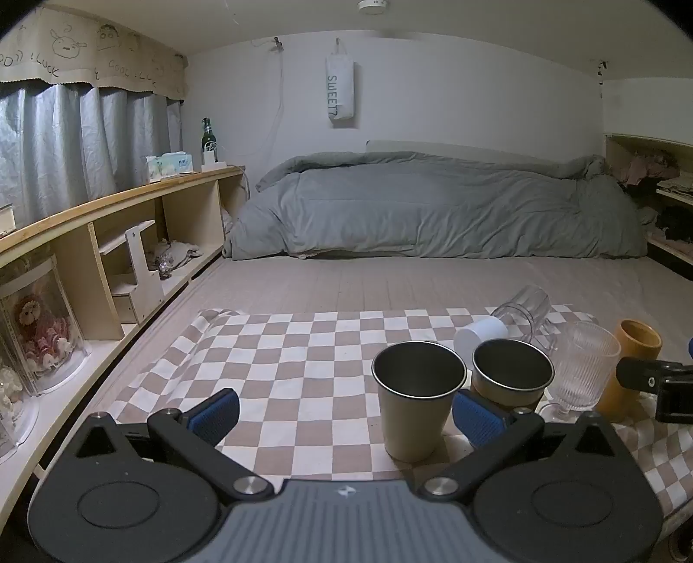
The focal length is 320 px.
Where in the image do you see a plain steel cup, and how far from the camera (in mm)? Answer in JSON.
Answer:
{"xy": [413, 398], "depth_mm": 246}

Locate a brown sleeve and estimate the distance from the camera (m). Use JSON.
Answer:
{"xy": [511, 374], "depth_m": 0.309}

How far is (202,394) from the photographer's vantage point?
1.299 feet

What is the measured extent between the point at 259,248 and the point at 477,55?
1381 millimetres

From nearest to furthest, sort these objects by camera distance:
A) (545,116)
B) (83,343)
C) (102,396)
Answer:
1. (102,396)
2. (83,343)
3. (545,116)

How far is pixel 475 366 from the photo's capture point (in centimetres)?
27.6

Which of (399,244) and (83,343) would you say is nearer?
(83,343)

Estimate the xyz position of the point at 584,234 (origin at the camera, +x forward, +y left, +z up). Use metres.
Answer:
(1.075, -1.028, 0.349)

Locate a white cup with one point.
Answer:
(481, 333)

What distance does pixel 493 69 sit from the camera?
1.108 metres

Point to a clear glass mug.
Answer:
[526,310]

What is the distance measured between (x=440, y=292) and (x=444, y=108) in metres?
0.996

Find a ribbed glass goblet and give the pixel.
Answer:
(582, 366)

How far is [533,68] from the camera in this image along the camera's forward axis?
1074 millimetres

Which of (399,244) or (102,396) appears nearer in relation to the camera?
(102,396)

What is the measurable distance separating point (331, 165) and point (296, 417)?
1.173 m

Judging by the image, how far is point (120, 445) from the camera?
0.220 feet

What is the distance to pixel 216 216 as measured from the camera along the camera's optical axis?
3.666ft

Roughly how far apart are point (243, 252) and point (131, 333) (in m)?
0.553

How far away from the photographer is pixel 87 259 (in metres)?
0.468

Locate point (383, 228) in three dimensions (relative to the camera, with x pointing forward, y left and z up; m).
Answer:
(1.087, -0.133, 0.303)

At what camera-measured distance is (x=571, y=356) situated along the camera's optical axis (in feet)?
0.881

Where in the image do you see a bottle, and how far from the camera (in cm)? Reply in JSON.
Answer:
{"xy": [209, 141], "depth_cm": 121.2}
